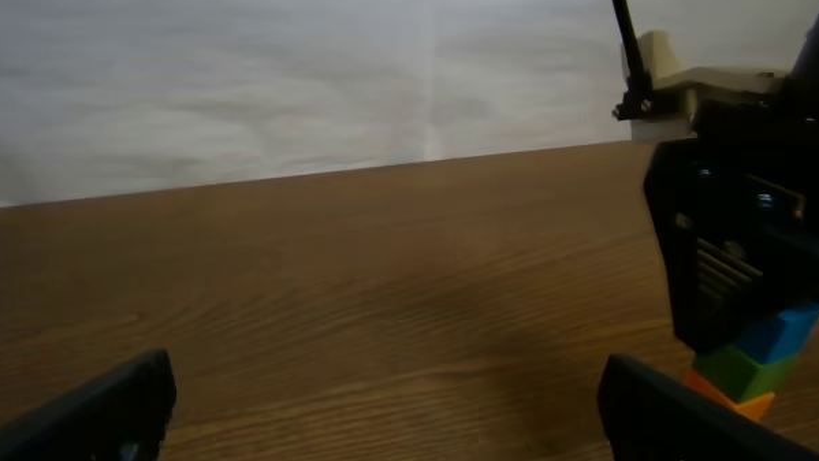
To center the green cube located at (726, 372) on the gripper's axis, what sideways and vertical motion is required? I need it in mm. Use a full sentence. To center the green cube located at (726, 372) on the tool axis, the gripper moves 168mm to the right and 94mm down.
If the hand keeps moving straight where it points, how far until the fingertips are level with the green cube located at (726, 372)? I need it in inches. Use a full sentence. In the pointing direction, the distance still to close between the jaws and the green cube located at (726, 372) is 4.1in.
